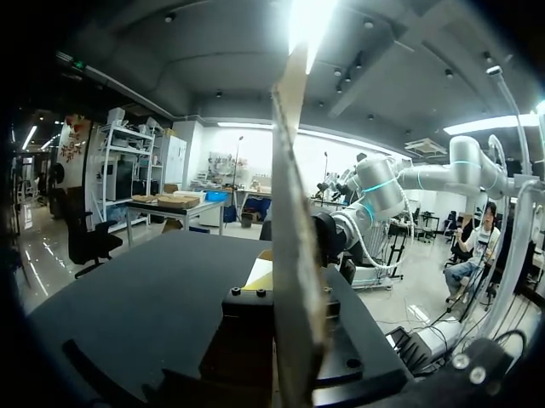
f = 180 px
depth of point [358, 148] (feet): 16
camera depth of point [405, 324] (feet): 3
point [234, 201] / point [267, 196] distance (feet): 3
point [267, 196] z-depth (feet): 14
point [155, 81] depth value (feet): 7
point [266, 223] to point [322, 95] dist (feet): 13
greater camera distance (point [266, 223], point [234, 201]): point [234, 201]
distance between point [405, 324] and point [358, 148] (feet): 16
